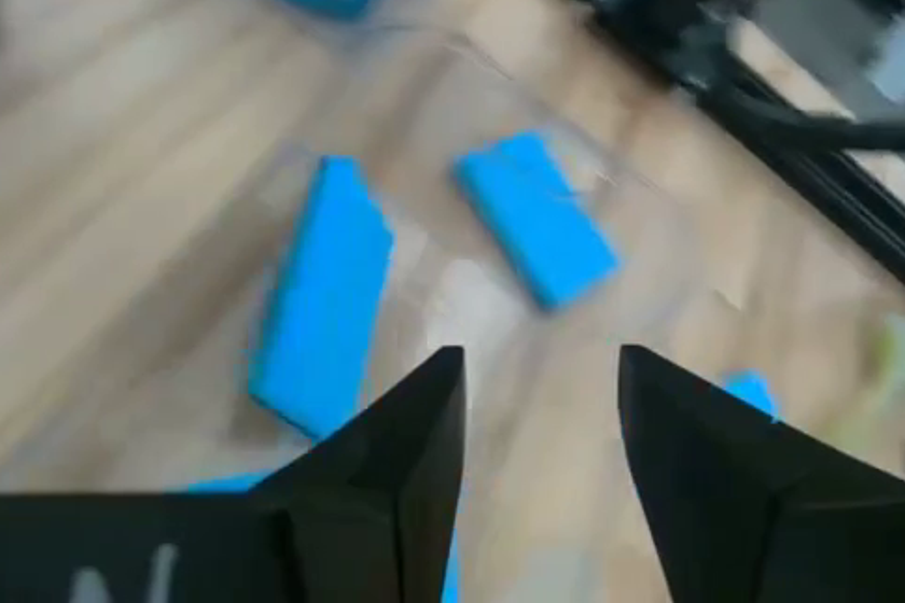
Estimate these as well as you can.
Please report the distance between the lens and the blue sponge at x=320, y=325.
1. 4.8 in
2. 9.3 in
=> 2
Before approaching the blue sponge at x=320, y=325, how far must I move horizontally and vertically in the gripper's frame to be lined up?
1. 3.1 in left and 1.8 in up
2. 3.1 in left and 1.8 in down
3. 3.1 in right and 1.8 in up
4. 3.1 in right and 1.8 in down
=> 2
